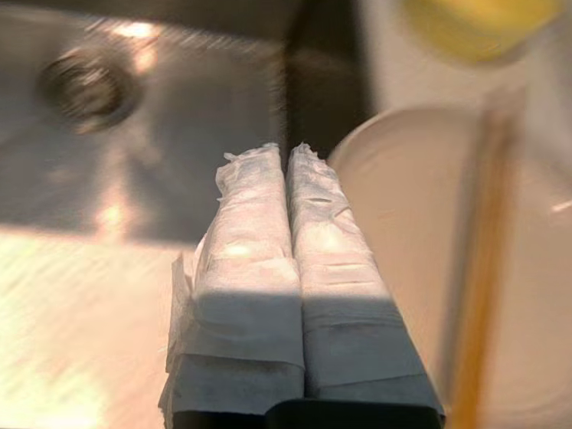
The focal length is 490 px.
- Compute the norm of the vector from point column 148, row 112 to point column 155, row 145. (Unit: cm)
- 4.8 centimeters
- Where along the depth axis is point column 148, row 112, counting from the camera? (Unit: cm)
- 57.6 centimeters
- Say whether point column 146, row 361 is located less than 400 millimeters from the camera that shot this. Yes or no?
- yes
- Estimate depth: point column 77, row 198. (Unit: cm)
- 50.7 centimeters
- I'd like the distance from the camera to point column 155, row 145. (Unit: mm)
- 558 millimeters
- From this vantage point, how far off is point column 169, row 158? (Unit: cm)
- 55.4 centimeters
